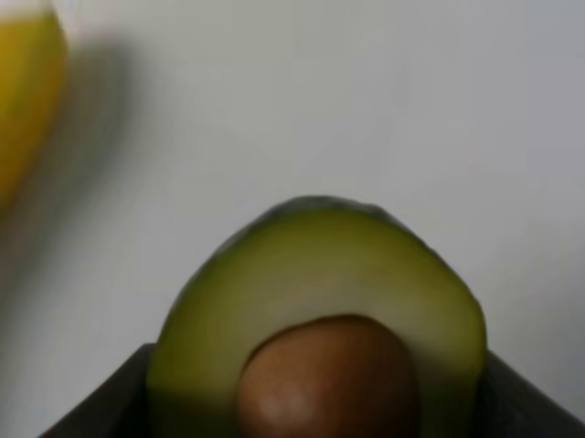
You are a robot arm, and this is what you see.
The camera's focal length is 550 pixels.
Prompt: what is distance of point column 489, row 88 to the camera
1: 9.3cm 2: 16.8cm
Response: 2: 16.8cm

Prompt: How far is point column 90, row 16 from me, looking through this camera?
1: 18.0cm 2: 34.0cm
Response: 1: 18.0cm

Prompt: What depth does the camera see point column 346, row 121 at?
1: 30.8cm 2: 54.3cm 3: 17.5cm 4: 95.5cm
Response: 3: 17.5cm

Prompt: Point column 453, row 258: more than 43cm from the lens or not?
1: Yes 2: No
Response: 2: No

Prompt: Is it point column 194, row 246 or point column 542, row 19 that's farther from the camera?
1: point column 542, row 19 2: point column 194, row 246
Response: 2: point column 194, row 246

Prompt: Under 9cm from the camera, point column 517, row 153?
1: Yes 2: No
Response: 2: No

